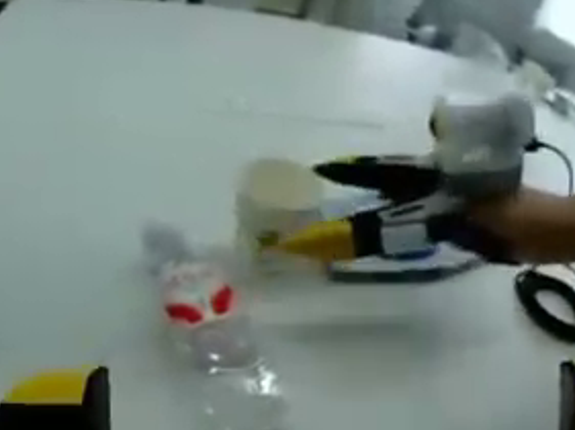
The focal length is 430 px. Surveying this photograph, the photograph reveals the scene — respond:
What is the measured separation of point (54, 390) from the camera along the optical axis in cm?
9.4

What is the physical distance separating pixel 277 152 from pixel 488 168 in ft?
1.01

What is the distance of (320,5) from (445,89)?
3.02m

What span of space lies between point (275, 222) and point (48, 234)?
8.05 inches

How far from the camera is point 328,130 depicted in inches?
24.90

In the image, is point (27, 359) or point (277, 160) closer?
point (27, 359)

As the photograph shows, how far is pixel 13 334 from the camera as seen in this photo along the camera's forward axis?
0.26m

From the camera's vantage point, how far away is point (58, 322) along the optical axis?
0.29 meters

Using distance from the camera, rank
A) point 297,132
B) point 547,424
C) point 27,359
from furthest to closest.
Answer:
point 297,132
point 547,424
point 27,359

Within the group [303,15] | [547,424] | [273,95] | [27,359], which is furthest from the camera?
[303,15]

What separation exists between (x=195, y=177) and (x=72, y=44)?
44.1 centimetres

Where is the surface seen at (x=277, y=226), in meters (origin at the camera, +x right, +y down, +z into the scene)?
(-0.008, 0.009, 0.340)

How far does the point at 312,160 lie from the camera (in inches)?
21.64

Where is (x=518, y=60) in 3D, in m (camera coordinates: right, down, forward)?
(1.443, -0.958, 2.327)

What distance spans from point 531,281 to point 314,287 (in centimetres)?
26.8

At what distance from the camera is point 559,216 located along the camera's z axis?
10.92 inches

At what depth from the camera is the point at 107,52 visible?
67.2cm

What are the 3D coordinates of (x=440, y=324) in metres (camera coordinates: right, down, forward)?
(0.141, 0.103, 0.378)

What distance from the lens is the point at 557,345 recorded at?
0.38 meters

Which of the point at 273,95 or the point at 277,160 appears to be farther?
the point at 273,95

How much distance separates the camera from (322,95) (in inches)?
28.71

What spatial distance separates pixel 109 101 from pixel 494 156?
1.582 feet
